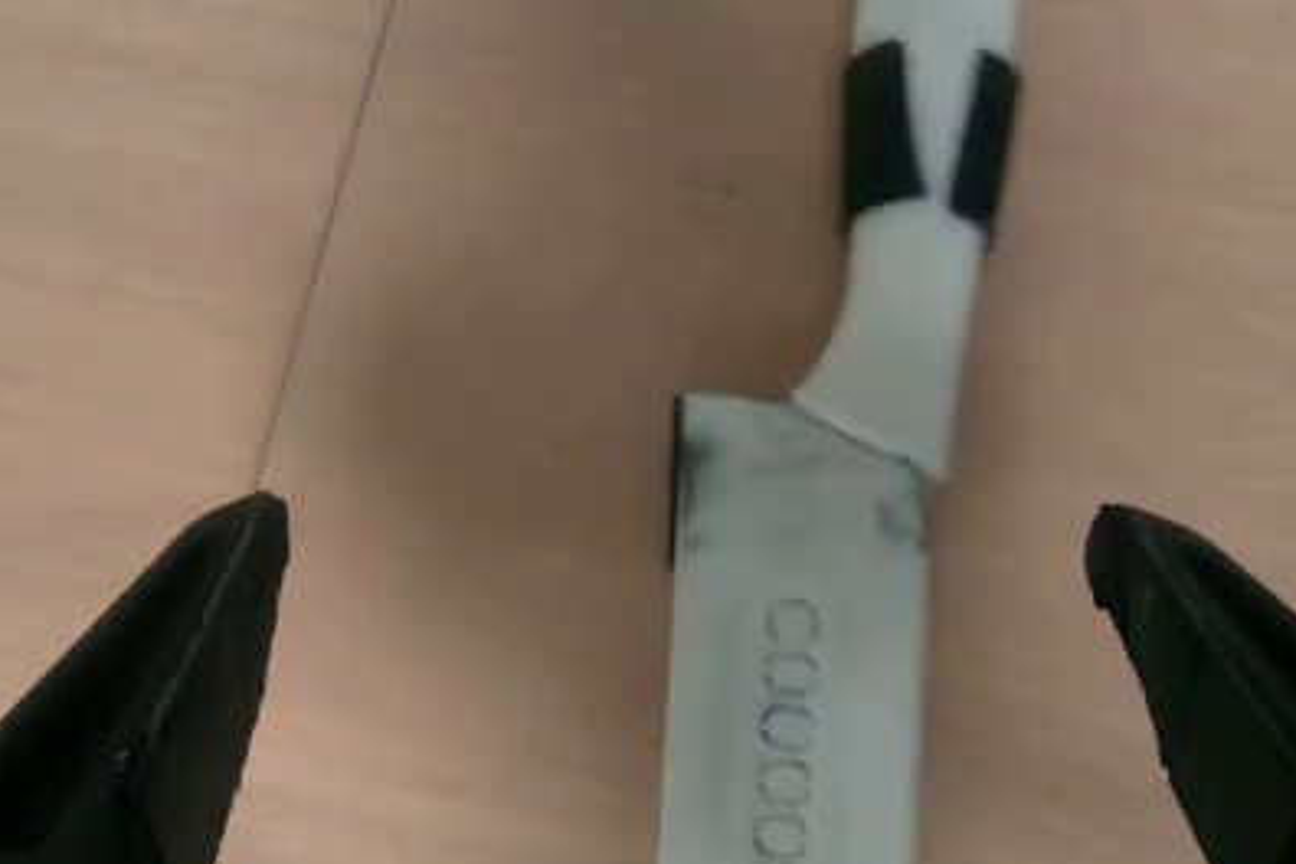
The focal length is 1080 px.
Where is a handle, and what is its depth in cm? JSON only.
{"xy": [931, 70], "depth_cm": 19.7}
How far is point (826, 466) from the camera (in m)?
0.187
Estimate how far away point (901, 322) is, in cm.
18.8
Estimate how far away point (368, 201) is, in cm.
21.1
